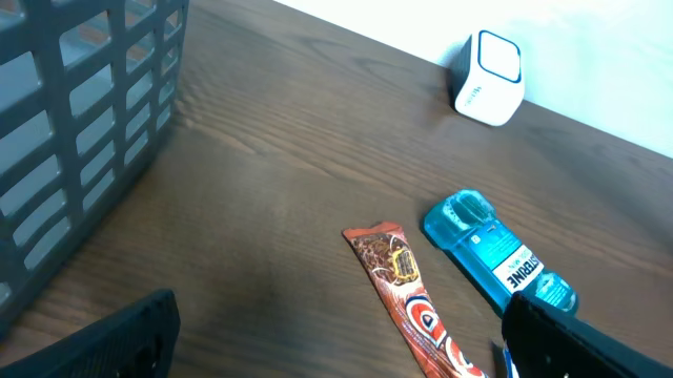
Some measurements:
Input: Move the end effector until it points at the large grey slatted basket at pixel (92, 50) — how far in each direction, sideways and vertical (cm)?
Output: Translate 9.2 centimetres left and 6.3 centimetres up.
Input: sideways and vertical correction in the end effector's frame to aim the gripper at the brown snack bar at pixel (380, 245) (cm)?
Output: It's 3.3 centimetres right and 8.4 centimetres down in the gripper's frame.
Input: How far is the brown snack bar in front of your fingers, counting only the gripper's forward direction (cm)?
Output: 15.0 centimetres ahead.
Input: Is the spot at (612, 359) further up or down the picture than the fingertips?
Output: In the picture, the spot at (612, 359) appears further down.
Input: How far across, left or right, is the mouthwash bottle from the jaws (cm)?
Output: Looks like 13.3 centimetres right.
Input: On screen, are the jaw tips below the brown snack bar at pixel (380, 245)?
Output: Yes.
